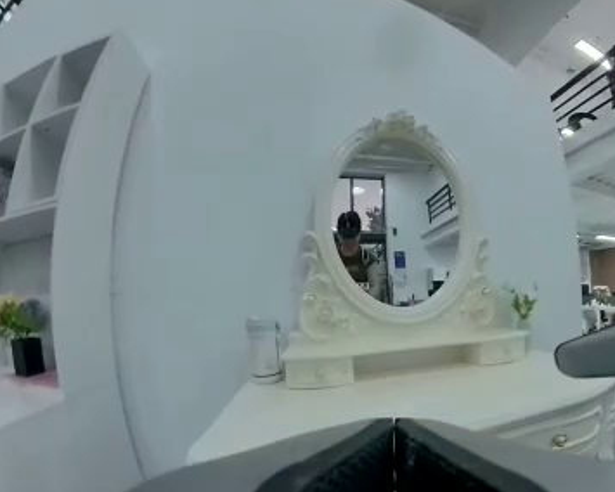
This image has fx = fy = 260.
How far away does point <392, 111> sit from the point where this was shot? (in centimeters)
around 89 centimeters
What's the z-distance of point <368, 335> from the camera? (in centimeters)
around 73 centimeters
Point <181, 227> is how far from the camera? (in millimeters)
around 861 millimeters
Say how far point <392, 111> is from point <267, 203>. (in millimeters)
around 553 millimeters
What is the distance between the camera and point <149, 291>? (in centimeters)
around 83 centimeters
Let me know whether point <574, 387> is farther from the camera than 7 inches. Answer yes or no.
yes
